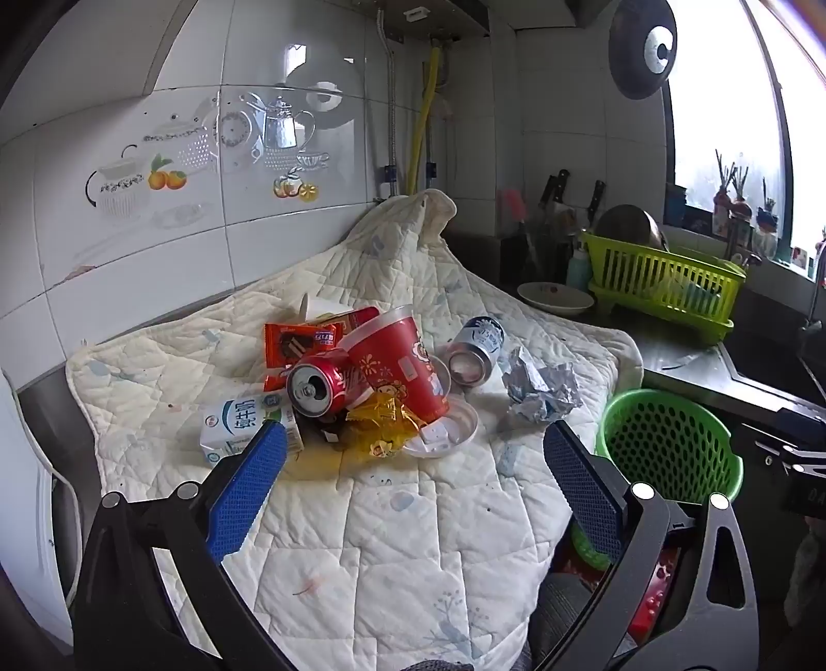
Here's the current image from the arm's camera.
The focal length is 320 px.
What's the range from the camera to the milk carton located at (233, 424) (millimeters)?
277 millimeters

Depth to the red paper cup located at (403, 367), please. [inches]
12 inches

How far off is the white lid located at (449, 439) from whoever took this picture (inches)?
13 inches

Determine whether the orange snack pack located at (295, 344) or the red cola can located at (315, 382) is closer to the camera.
the red cola can

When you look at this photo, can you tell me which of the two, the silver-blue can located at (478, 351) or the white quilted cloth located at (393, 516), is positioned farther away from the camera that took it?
the silver-blue can

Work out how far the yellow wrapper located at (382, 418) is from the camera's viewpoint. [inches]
10 inches

